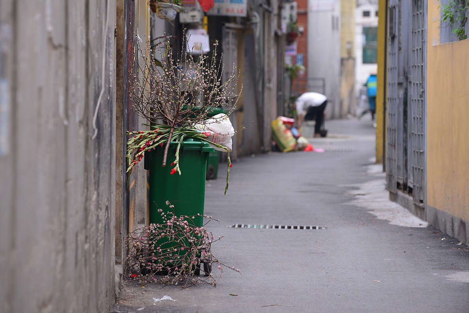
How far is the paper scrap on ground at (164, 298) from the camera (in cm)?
982.8
